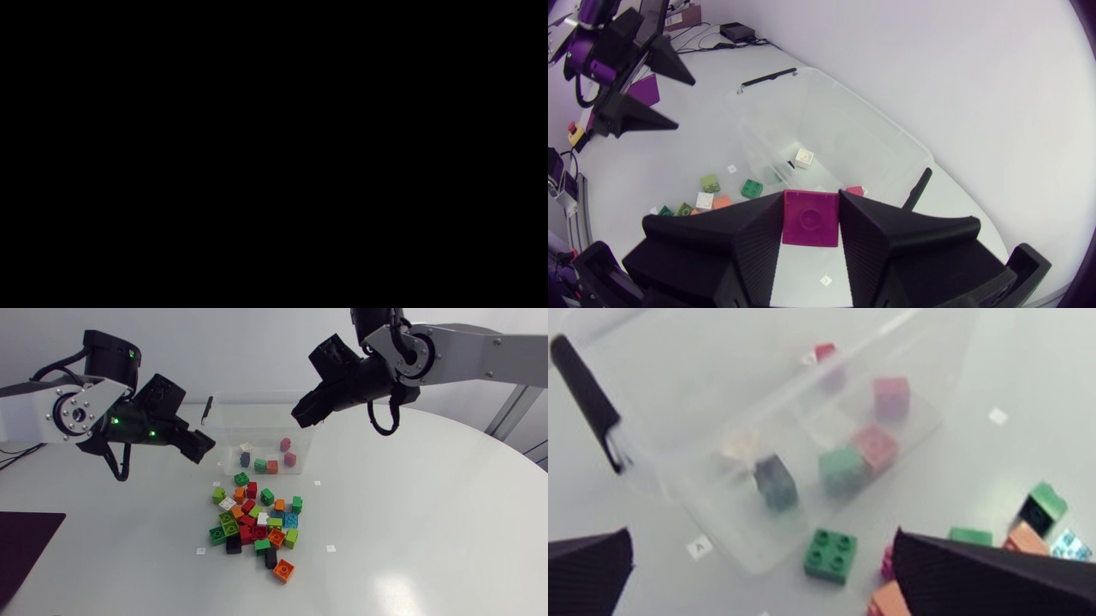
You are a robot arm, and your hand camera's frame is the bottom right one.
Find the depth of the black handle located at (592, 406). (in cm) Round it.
17 cm
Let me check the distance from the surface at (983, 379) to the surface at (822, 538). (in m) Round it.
0.24 m
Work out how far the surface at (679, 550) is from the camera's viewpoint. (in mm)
329 mm
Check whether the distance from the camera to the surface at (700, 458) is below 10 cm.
no
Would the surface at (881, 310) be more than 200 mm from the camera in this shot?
yes
